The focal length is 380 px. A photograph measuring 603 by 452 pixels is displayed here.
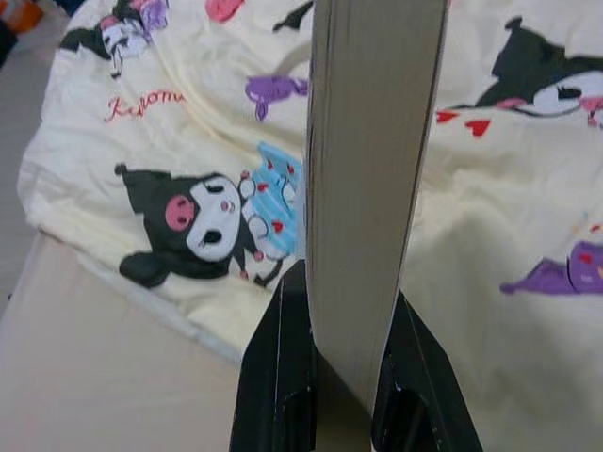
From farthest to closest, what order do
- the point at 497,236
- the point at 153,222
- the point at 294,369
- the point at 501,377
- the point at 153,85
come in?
1. the point at 153,85
2. the point at 153,222
3. the point at 497,236
4. the point at 501,377
5. the point at 294,369

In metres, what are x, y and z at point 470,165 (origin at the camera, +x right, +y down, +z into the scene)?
(0.163, -0.058, 0.378)

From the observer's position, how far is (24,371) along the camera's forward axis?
45.4cm

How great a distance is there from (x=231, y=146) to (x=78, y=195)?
0.719 ft

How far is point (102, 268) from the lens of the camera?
479mm

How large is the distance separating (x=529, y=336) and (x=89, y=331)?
0.463 meters

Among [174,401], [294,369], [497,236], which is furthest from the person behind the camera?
[174,401]

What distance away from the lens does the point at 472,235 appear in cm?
35.0

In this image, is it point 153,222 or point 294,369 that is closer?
point 294,369

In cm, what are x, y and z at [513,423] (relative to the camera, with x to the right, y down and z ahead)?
(15.3, 14.5, 28.2)

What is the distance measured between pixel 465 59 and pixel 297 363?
1.659 feet

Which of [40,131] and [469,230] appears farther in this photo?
[40,131]

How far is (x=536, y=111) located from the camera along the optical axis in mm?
389

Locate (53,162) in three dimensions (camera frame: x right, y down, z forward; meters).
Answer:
(-0.360, -0.089, 0.547)

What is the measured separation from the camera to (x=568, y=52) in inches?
17.12

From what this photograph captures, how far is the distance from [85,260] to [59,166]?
0.149 m

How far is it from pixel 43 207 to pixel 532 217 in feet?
1.978

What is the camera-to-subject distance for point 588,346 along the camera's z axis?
0.275 metres

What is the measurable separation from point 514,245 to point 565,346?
0.087 meters

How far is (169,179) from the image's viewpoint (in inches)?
18.77

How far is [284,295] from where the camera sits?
3.14 inches

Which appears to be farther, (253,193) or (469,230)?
(253,193)

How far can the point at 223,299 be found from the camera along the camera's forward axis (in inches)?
16.08
